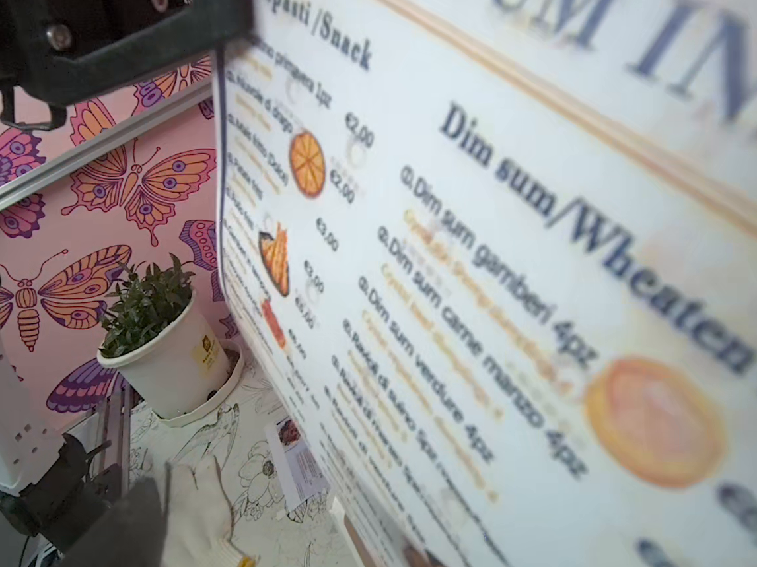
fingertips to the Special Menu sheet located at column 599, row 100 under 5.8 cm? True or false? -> False
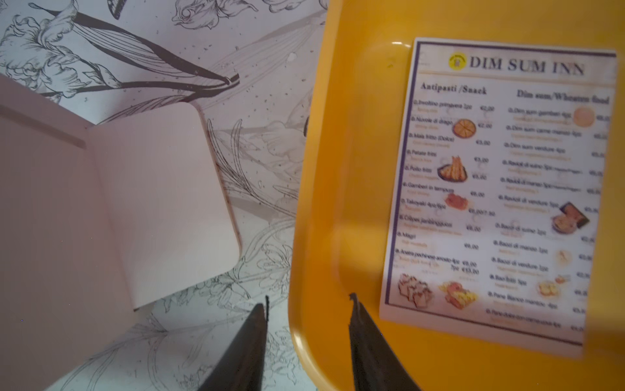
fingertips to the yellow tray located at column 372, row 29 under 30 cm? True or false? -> True
